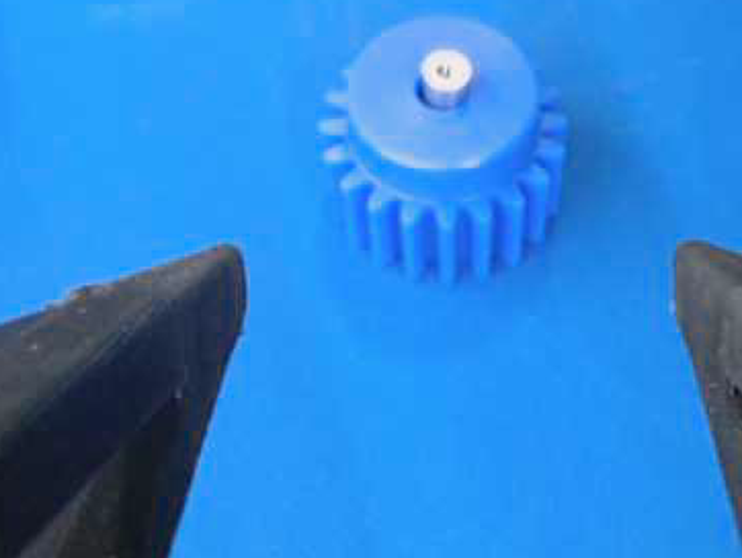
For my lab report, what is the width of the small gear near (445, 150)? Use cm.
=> 6.1 cm
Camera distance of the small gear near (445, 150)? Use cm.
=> 32.4 cm
